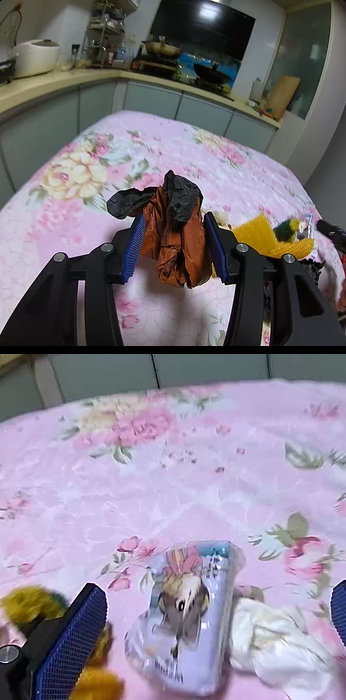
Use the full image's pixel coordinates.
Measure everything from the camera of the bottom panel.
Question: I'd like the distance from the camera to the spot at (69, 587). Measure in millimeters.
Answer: 223 mm.

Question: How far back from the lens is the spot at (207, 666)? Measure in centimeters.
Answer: 13.9 cm.

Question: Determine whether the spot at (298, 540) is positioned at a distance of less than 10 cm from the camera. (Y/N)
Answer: N.

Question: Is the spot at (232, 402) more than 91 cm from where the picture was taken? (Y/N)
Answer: N.

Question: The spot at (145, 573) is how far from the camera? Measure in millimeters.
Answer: 218 mm.

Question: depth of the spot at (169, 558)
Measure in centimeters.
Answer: 17.1 cm.

